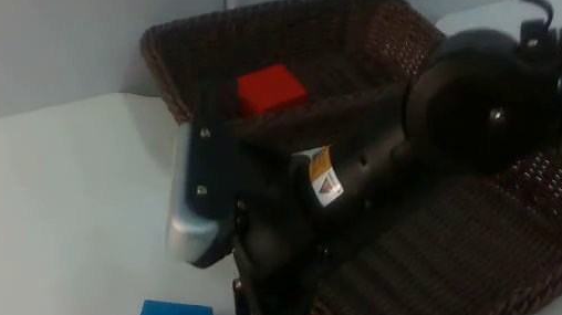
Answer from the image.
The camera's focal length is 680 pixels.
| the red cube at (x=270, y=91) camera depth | 24.8 in |
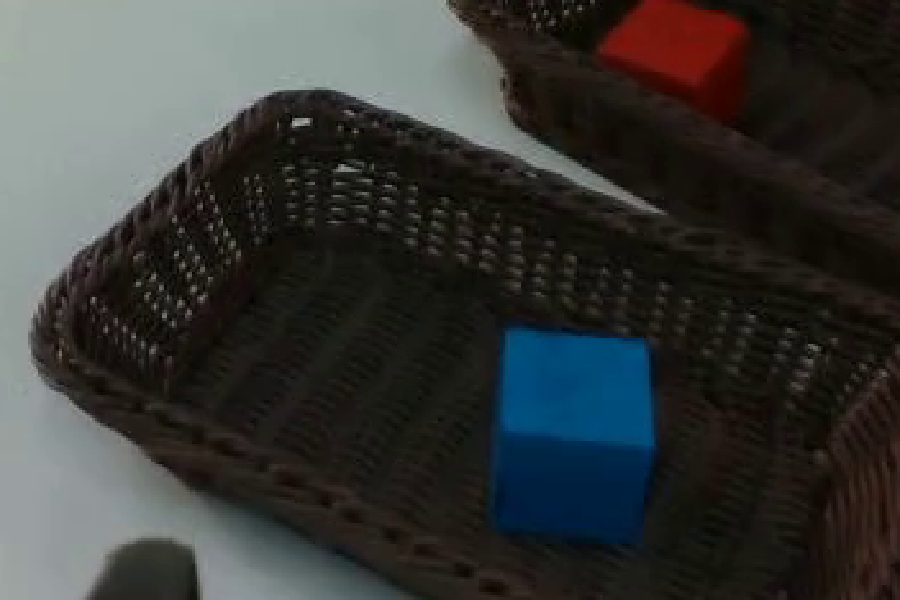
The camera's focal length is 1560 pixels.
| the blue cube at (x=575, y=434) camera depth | 20.0 in |
